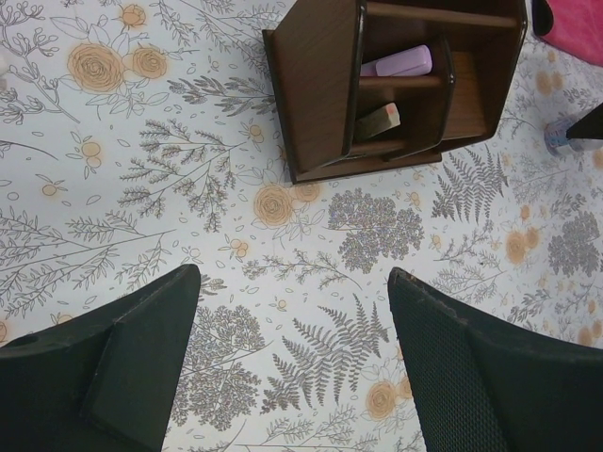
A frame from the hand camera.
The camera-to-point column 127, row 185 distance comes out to 29.4 cm.
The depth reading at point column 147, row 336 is 9.9 cm.
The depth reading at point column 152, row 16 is 30.9 cm.
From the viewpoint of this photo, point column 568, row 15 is 58.9 cm away.
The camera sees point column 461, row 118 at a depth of 34.3 cm.
